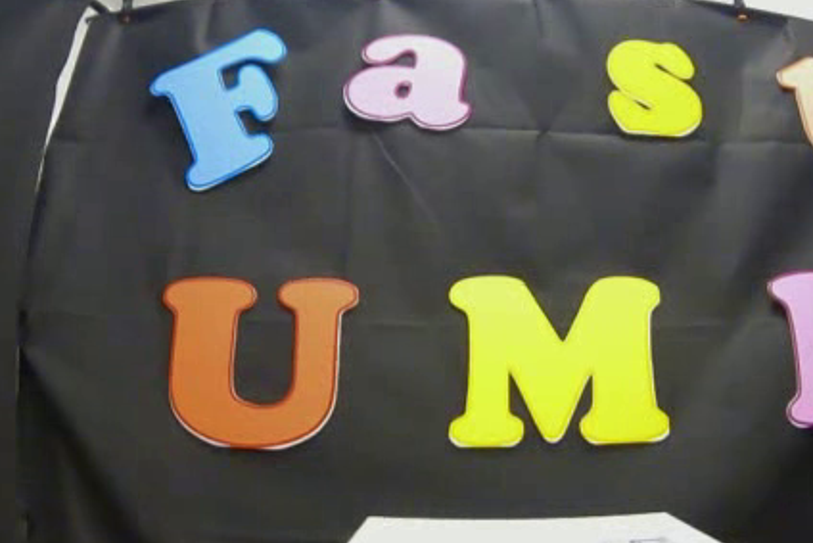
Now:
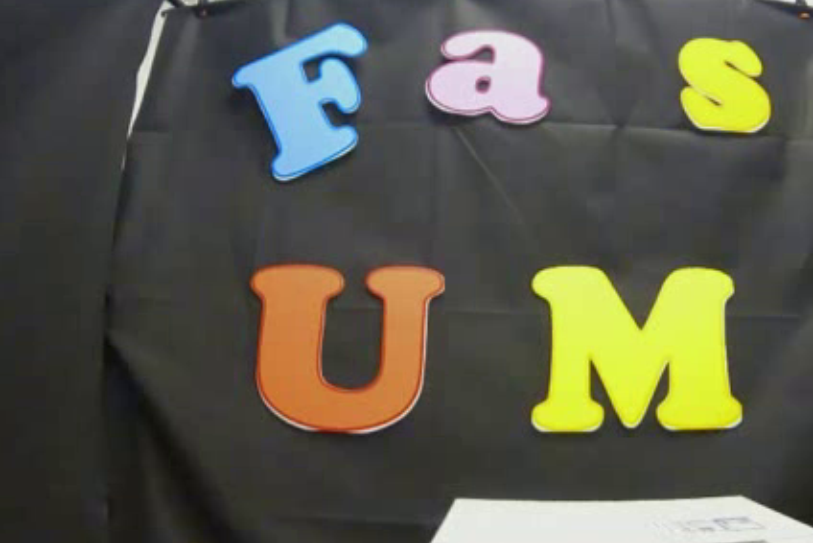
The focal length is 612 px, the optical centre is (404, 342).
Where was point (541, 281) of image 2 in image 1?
[459, 291]
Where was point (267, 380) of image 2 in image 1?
[179, 396]
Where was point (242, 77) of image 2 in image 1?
[160, 85]
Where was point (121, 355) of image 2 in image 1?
[38, 370]
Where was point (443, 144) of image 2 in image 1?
[361, 152]
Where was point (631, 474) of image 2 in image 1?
[552, 491]
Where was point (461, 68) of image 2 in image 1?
[381, 73]
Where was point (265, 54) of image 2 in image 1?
[185, 61]
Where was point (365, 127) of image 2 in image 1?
[281, 135]
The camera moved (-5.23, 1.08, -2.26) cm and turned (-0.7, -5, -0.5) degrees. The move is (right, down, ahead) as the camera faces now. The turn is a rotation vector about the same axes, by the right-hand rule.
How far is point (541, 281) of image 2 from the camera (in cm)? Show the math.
Same point in image 1: (459, 291)
Lens distortion: too large to triangulate
Depth ≈ 89.8 cm
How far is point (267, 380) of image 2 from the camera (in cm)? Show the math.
Same point in image 1: (179, 396)
Lens distortion: too large to triangulate
Depth ≈ 94.7 cm
